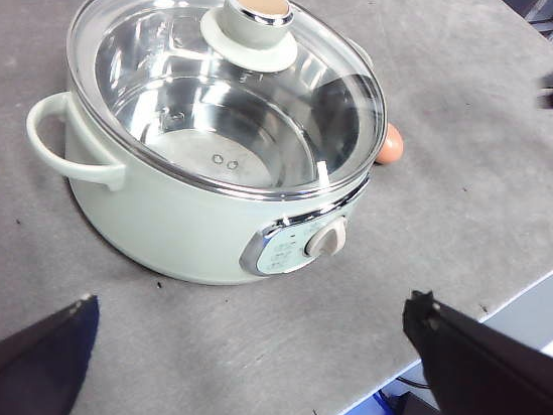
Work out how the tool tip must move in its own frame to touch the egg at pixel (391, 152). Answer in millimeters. Shift 158mm right, 45mm down and 406mm forward.
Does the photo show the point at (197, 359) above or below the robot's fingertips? The point at (197, 359) appears below the robot's fingertips in the photo.
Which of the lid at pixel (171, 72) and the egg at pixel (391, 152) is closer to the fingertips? The nearer one: the lid.
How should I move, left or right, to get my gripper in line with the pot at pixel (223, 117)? Left, as far as I can tell.
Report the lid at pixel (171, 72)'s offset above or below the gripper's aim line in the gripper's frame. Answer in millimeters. Shift 49mm up.
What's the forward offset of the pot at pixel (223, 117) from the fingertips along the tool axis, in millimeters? I'd say 355mm.
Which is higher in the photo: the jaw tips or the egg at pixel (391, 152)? The egg at pixel (391, 152) is higher in the photo.
